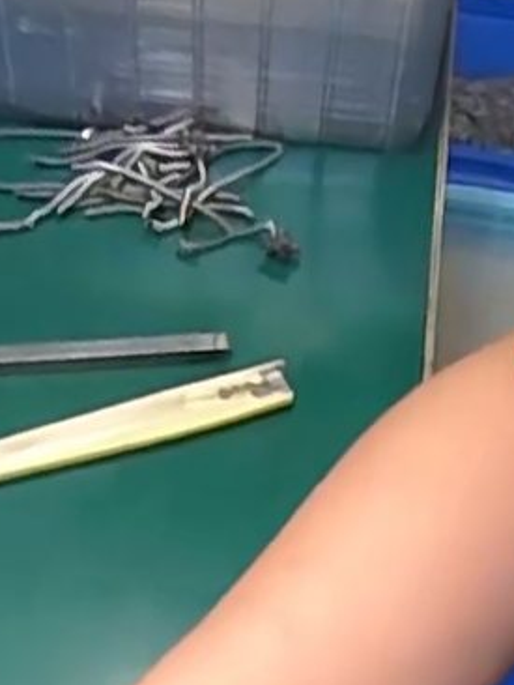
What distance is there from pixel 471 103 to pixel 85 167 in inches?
42.72

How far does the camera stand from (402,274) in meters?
0.524

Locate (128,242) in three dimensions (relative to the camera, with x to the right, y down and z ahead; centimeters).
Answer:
(-5.4, -4.2, 49.2)

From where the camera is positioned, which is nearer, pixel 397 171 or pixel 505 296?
pixel 397 171

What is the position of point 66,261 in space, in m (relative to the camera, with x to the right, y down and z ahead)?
(-0.082, -0.035, 0.501)

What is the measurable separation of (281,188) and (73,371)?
0.136 m

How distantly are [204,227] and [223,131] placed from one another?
58 millimetres

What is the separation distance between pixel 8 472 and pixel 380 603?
0.489 ft

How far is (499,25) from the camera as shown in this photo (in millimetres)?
1553

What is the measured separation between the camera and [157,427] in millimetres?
417

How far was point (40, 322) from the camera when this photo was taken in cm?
52.5

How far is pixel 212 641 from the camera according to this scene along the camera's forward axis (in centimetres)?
30.2

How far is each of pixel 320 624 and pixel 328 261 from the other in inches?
8.99

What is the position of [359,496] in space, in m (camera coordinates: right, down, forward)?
(0.029, 0.044, 0.336)

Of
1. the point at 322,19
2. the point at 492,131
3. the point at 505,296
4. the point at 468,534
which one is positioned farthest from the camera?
the point at 492,131

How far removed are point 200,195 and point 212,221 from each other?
0.053ft

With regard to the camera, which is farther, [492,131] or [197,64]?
[492,131]

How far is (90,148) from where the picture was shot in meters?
0.510

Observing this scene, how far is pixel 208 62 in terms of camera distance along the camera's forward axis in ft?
1.622

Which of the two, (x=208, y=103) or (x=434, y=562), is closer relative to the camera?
(x=434, y=562)

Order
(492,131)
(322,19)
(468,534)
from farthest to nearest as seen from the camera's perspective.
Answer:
(492,131) > (322,19) > (468,534)

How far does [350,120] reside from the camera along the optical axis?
516mm

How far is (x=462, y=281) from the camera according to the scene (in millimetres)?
923
